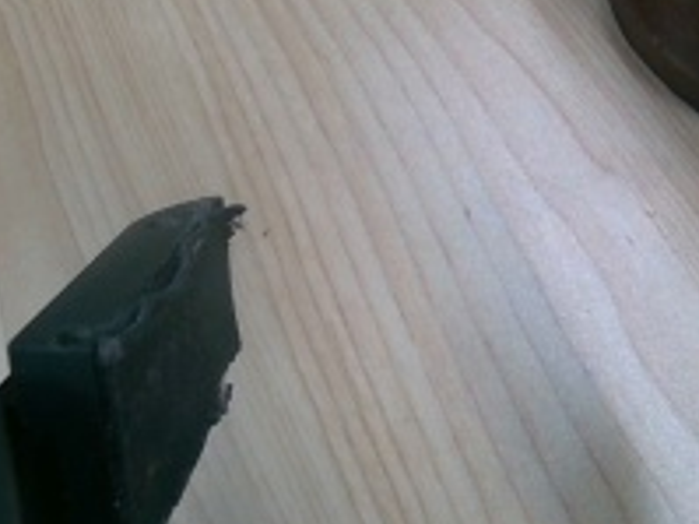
Query: Point <518, 462> or point <482, 79>, farther from camera?
Result: Point <482, 79>
Query: How far is point <518, 462> to point <546, 188>?
Result: 2.4 inches
Query: What's the camera depth reading for point <623, 100>?
Result: 7.0 inches
Query: How far is it from point <79, 416> over to point <482, 79>?
Result: 5.6 inches
Query: What's the depth of point <79, 416> in this frame?
Result: 2.8 inches
